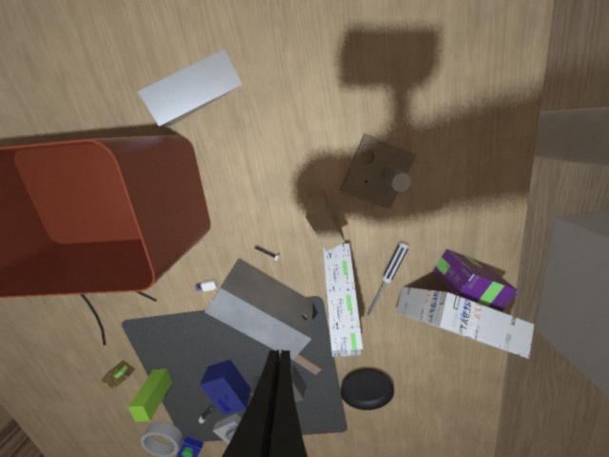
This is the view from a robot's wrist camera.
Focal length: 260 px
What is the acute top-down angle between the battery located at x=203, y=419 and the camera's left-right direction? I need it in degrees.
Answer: 53 degrees
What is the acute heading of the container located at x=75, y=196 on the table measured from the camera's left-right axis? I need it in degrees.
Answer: 5 degrees
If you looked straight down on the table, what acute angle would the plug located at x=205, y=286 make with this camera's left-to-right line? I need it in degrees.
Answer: 13 degrees
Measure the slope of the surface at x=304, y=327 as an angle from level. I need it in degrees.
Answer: 90 degrees
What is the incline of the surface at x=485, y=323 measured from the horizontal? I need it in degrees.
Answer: 32 degrees
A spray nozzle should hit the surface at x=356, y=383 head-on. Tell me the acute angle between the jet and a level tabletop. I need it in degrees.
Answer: 90 degrees
